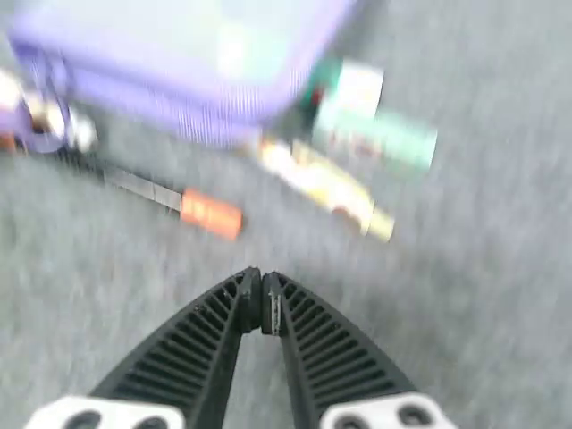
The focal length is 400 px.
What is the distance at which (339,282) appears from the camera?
18.1cm

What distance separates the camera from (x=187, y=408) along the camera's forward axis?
0.258 ft

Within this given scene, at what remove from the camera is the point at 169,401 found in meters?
0.079

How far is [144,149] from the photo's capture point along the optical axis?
19.1 centimetres

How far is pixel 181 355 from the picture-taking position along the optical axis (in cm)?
9.3

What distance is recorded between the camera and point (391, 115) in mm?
223

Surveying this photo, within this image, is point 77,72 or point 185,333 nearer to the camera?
point 185,333

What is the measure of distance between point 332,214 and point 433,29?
148 mm

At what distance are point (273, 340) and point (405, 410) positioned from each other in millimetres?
97

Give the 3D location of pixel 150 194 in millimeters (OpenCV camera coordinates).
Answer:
(-65, -9, 183)

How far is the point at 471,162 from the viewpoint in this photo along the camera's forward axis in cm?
22.0

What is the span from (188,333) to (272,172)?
0.360ft

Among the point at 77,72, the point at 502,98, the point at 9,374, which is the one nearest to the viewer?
the point at 9,374

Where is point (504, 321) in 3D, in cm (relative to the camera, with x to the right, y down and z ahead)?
(9.7, 4.9, 18.7)

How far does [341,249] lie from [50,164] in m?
0.138

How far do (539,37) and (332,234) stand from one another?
209 mm

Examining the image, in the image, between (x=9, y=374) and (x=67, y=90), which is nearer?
(x=9, y=374)

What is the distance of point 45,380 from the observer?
149mm

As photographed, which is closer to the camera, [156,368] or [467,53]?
[156,368]

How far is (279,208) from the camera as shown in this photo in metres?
0.191

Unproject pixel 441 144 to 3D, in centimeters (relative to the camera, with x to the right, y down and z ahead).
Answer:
(8.1, -3.9, 22.1)

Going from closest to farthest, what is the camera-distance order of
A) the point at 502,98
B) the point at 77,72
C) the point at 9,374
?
the point at 9,374 → the point at 77,72 → the point at 502,98

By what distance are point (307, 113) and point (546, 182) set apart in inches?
5.39
